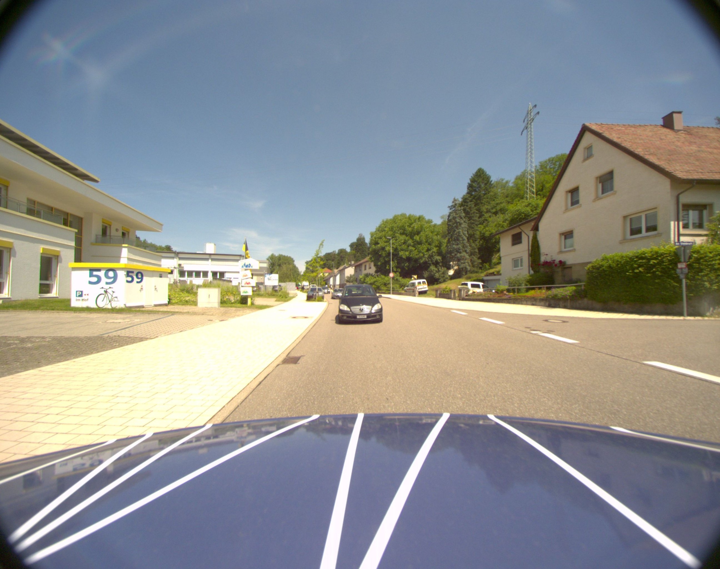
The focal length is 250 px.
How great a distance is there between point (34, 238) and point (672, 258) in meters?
28.7

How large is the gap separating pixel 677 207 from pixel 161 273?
25502 mm

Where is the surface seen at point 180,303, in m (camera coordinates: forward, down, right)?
(15.28, 1.00, -10.91)

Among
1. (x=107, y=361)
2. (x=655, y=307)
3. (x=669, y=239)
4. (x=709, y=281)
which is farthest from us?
(x=669, y=239)

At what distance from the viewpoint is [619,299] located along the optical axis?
1118 cm

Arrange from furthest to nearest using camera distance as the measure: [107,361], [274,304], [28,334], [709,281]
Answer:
[274,304], [709,281], [28,334], [107,361]

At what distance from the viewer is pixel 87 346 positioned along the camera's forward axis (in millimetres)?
6049

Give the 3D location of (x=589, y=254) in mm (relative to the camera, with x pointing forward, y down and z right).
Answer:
(15571, -2015, 14013)

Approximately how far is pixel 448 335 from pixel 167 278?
596 inches

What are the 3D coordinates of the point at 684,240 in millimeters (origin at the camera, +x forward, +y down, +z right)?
(11610, -2155, 14854)

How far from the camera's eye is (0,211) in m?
11.1

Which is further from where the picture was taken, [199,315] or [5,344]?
[199,315]

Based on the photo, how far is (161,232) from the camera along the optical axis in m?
25.3

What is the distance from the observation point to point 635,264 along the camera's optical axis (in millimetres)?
10726

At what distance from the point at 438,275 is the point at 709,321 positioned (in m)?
30.4

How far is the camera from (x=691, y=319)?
32.2ft

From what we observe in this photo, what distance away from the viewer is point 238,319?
469 inches

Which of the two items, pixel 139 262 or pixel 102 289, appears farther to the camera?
pixel 139 262

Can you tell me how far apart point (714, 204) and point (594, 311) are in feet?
23.4

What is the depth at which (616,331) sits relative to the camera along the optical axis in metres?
7.99

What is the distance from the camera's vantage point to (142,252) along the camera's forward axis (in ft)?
71.8

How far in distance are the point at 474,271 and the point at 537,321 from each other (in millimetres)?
31202

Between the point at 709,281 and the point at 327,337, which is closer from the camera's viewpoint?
the point at 327,337
